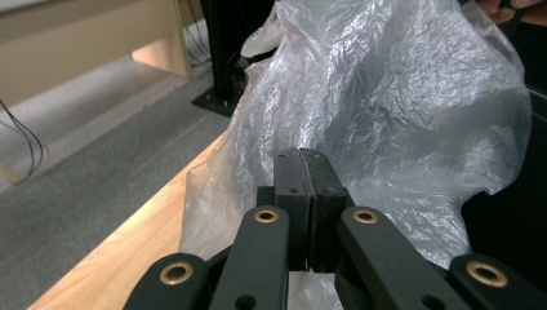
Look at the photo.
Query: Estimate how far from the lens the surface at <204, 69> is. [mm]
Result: 2108 mm
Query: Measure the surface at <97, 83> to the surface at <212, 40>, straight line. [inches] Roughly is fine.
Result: 39 in
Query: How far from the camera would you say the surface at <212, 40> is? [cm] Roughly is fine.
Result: 156 cm
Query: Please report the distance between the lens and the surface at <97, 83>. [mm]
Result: 1968 mm
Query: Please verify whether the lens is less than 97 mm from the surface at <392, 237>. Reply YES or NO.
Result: YES
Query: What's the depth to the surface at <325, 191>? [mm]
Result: 82 mm
